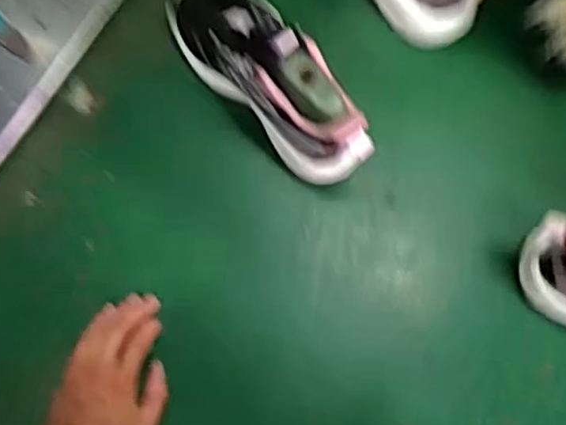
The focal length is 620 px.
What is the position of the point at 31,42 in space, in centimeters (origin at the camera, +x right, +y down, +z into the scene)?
(-25.8, -17.4, 60.9)

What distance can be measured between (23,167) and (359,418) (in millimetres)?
407

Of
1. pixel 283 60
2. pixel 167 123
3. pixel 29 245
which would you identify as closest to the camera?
pixel 283 60

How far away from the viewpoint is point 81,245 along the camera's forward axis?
0.606m

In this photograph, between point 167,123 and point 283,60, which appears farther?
point 167,123

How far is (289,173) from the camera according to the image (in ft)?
2.067

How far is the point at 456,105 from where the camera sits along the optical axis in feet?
2.203

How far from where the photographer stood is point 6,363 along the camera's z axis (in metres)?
0.574

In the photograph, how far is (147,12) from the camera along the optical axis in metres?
0.638

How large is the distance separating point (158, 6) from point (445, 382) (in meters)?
0.469

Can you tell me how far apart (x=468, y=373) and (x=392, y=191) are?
18.3 cm

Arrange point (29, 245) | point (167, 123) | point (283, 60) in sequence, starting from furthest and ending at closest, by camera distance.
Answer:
point (167, 123) > point (29, 245) > point (283, 60)

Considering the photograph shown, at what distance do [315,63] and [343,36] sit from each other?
17.0cm

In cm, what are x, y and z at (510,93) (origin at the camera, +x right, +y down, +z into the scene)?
(22.9, -12.2, 67.6)

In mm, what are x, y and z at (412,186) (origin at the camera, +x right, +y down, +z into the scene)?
(123, -25, 632)

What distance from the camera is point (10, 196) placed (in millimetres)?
584

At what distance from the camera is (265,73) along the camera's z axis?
0.543 m

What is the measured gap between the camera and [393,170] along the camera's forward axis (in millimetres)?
633

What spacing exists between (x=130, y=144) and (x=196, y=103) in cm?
8.2

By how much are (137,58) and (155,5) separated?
60mm

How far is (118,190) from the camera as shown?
628mm

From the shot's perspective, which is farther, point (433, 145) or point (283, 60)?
point (433, 145)
